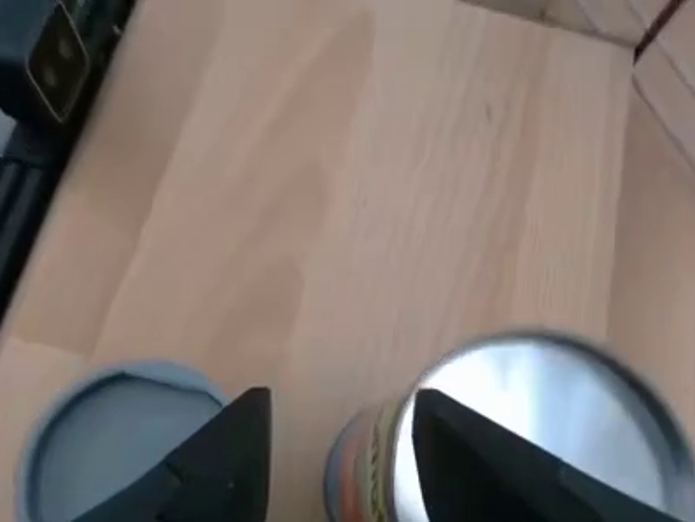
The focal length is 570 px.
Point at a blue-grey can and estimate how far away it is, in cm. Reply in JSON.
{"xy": [109, 445], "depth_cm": 15.0}
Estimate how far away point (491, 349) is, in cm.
12.9
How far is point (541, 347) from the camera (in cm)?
13.0
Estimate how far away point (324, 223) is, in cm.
24.0
